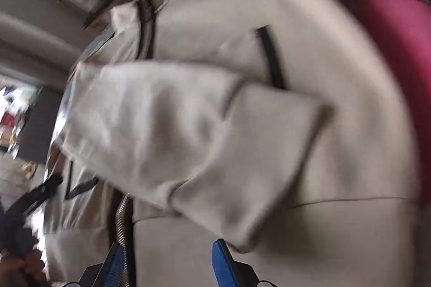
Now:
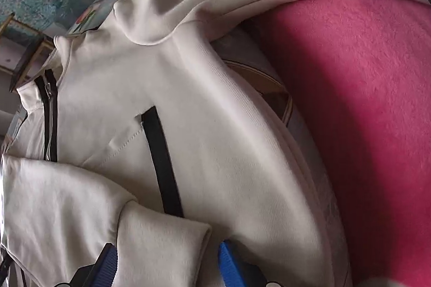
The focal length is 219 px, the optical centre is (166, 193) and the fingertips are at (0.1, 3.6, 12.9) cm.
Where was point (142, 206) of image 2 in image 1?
[261, 82]
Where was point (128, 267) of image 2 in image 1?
[234, 134]
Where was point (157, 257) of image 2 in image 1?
[273, 122]
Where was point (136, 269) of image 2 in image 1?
[244, 135]
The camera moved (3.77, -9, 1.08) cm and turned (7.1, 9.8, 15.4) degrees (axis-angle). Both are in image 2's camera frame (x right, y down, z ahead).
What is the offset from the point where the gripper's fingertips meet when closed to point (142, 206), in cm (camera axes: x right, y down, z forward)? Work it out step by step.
In image 1: (261, 82)
Lens distortion: too large to triangulate
Depth ≈ 16.9 cm
Right of the camera = (x − centre x) × depth ÷ focal length = (142 − 166) × 16.9 ÷ 219 = -1.9 cm
Down from the camera = (y − centre y) × depth ÷ focal length = (206 − 193) × 16.9 ÷ 219 = 1.0 cm
Offset = (right, down, depth) − fingertips = (-1.9, 1.0, 16.9) − (0.1, 3.6, 12.9) = (-2.0, -2.6, 4.0) cm
Between the fingers? no
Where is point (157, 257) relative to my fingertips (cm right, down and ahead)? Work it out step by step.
In image 1: (273, 122)
Lens distortion: too large to triangulate
Depth ≈ 14.4 cm
Right of the camera = (x − centre x) × depth ÷ focal length = (157 − 166) × 14.4 ÷ 219 = -0.6 cm
Down from the camera = (y − centre y) × depth ÷ focal length = (257 − 193) × 14.4 ÷ 219 = 4.2 cm
Offset = (right, down, depth) − fingertips = (-0.6, 4.2, 14.4) − (0.1, 3.6, 12.9) = (-0.7, 0.6, 1.5) cm
Between the fingers? maybe
